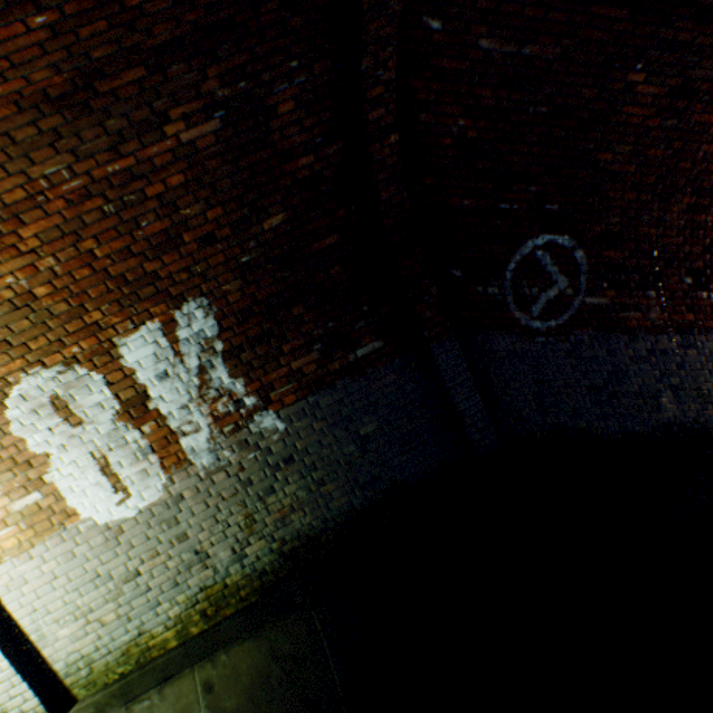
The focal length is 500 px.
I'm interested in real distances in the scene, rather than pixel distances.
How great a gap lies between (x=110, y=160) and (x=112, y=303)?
119 cm

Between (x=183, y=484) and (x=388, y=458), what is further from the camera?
(x=388, y=458)

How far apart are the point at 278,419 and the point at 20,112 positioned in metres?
3.01

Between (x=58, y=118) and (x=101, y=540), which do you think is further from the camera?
(x=101, y=540)

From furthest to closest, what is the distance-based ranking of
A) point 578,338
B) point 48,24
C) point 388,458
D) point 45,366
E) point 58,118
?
point 578,338, point 388,458, point 45,366, point 58,118, point 48,24

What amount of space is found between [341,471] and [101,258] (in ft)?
9.50

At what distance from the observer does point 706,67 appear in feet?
13.3

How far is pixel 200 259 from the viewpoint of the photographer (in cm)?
422

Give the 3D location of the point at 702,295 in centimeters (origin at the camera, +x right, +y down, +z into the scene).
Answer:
(399, -68, 574)

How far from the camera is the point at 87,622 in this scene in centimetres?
462

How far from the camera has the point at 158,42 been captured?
2.69m

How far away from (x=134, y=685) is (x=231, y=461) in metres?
2.39

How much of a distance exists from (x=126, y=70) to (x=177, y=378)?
2477 mm

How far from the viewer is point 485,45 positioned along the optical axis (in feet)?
12.3

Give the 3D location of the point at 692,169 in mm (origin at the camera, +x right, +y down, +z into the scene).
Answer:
(3290, -1805, 4972)

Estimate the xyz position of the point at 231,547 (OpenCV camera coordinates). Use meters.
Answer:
(-1.25, 1.94, 4.86)

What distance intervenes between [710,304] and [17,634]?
806 cm

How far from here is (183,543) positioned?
15.6 ft

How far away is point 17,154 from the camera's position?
3.03m

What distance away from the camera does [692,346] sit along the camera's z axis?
5.82 m

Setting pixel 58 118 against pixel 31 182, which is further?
pixel 31 182

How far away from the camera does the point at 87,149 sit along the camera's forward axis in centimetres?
323

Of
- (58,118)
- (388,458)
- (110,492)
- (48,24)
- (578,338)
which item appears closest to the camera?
(48,24)
